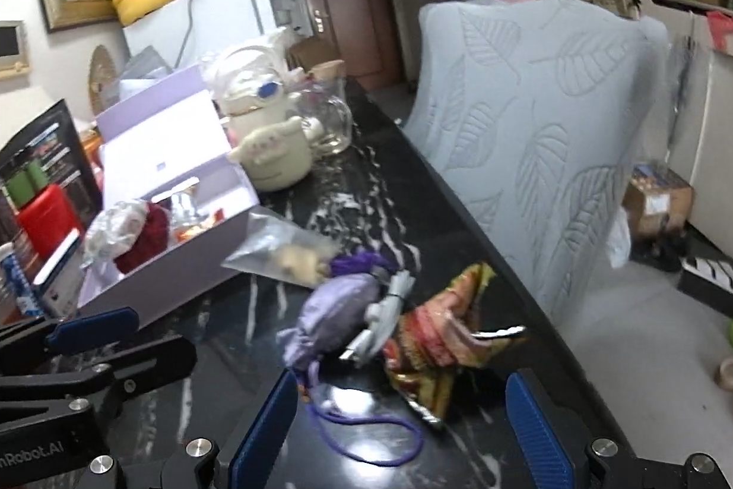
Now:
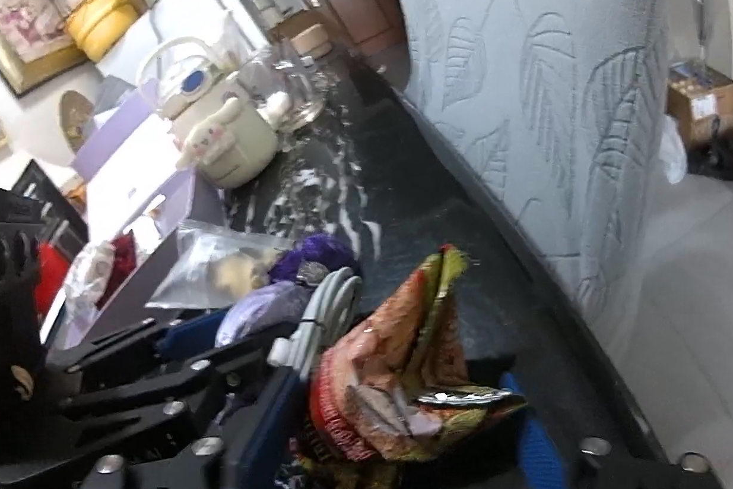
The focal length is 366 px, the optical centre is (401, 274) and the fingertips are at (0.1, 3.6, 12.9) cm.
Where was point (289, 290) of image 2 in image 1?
[371, 279]
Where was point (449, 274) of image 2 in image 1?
[487, 276]
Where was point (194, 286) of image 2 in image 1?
[269, 260]
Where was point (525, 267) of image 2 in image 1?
[519, 295]
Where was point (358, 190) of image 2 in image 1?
[396, 221]
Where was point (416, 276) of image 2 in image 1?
[469, 272]
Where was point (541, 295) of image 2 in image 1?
[531, 316]
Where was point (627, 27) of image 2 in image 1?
[609, 151]
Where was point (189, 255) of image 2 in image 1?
[263, 235]
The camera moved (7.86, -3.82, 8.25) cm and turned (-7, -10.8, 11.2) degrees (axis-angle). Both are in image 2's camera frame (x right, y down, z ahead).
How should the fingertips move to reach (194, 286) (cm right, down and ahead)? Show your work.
Match in image 1: (269, 260)
Lens distortion: too large to triangulate
Estimated depth ≈ 21.5 cm
Right of the camera ≈ -13.8 cm
Down from the camera ≈ 0.8 cm
Offset = (right, down, depth) - fingertips = (-13.8, 0.8, 21.5) - (0.1, 3.6, 12.9) = (-13.9, -2.8, 8.6) cm
Between the fingers? no
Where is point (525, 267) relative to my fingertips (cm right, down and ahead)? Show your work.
Match in image 1: (519, 295)
Lens distortion: small
Without the rotation = (519, 295) rotated by (7, 10.8, -11.2) degrees = (599, 218)
Parallax in x = 599 - 525 = 74 px
Pixels from centre = 599 - 401 = 198 px
Depth = (focal length · move right - pixels from centre · move ahead) / parallax = (366 · 7.86 - 198 · 8.25) / 74 = (2876.76 - 1633.5) / 74 = 1243.26 / 74 = 16.8 cm
Right of the camera ≈ 5.9 cm
Down from the camera ≈ -0.3 cm
Offset = (right, down, depth) - fingertips = (5.9, -0.3, 16.8) - (0.1, 3.6, 12.9) = (5.8, -3.9, 3.9) cm
Between the fingers? no
